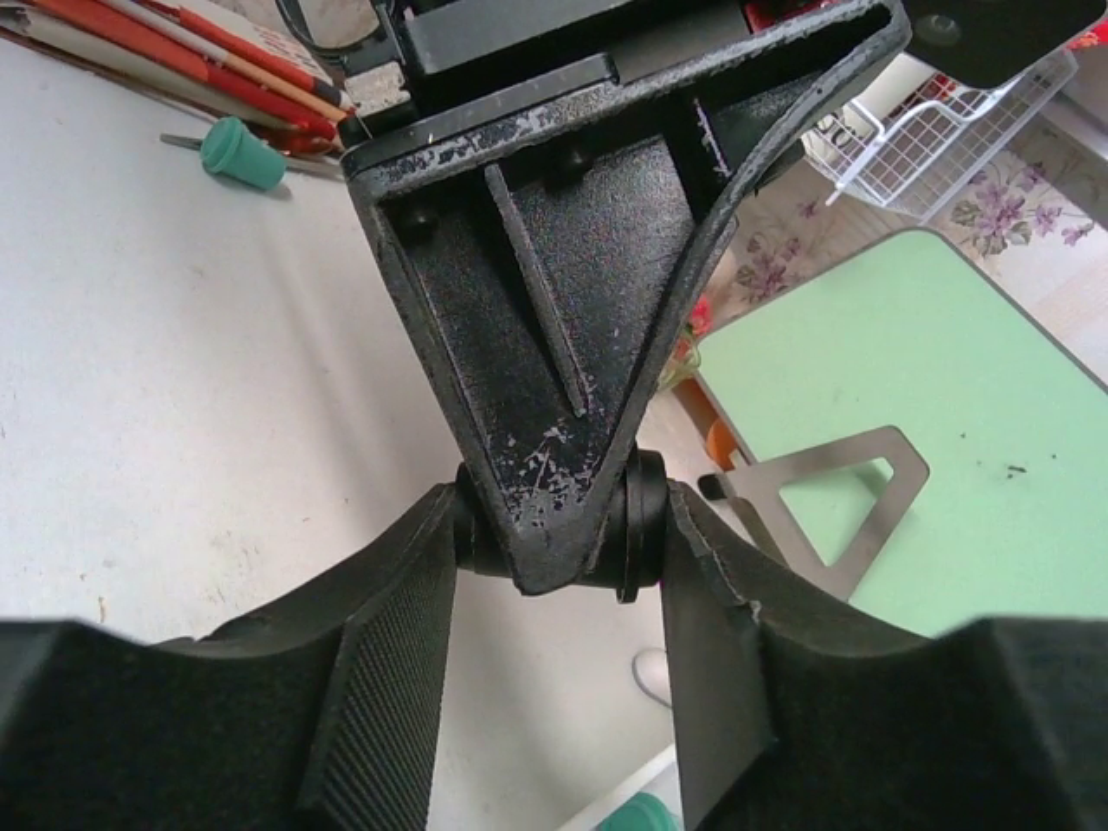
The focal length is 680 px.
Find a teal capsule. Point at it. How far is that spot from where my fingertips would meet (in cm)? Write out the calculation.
Where the fingertips would meet: pixel (533, 502), depth ≈ 14.9 cm
Teal capsule: pixel (239, 153), depth ≈ 41.5 cm
Forward = object depth − fingertip depth = 41.5 − 14.9 = 26.6 cm
Right of the fingertips ≈ -19.1 cm
Down from the fingertips ≈ -18.2 cm
Straight-line distance = √(forward² + right² + down²) = √(26.6² + (-19.1)² + (-18.2)²) = 37.5 cm
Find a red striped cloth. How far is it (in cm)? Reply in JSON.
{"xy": [172, 49], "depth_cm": 44.5}
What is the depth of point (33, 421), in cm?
25.6
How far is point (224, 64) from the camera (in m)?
0.482
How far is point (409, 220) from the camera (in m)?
0.118
